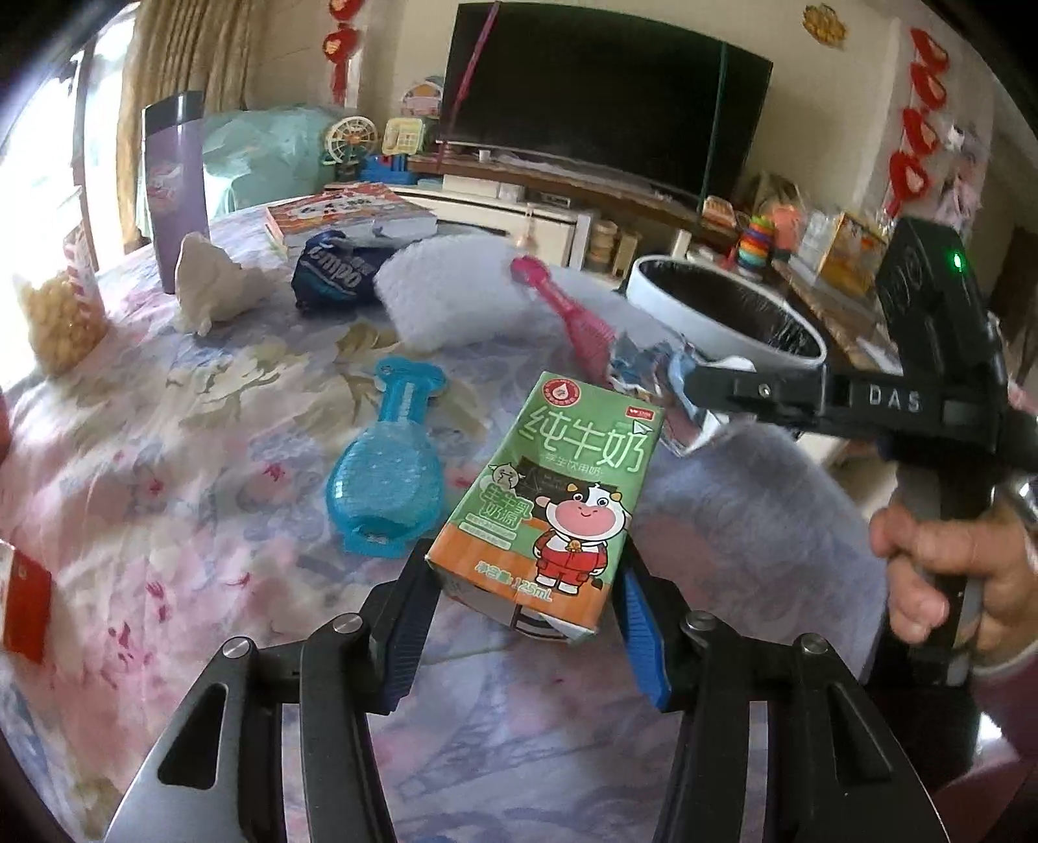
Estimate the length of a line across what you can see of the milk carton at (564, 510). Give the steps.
Actual size ~ 4.5 cm
Endpoints: (474, 480), (627, 531)
Apparent size = sqrt((627 - 474)**2 + (531 - 480)**2) = 161 px
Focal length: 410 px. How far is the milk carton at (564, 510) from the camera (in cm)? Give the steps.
Depth = focal length * actual size / apparent size = 410 * 4.5 / 161 = 11.5 cm
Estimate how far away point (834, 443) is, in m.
0.707
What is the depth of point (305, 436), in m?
0.171
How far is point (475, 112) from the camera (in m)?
1.129
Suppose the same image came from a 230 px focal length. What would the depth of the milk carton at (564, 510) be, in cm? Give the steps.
Depth = focal length * actual size / apparent size = 230 * 4.5 / 161 = 6.4 cm
